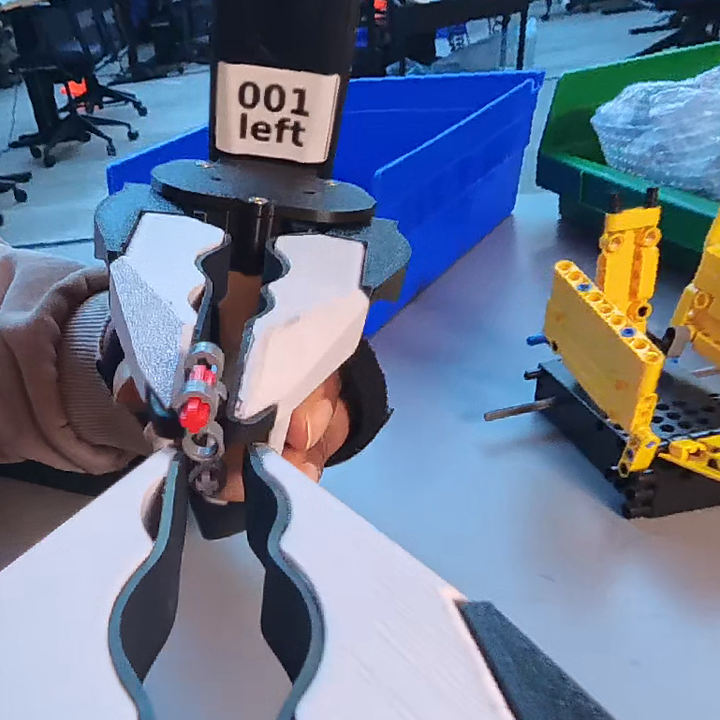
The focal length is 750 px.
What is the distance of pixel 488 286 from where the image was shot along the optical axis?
57.6cm

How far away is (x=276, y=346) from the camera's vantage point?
16.2cm

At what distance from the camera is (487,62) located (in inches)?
114.37

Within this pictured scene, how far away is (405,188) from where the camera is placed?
1.618ft

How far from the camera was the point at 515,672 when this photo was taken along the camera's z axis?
0.273 feet
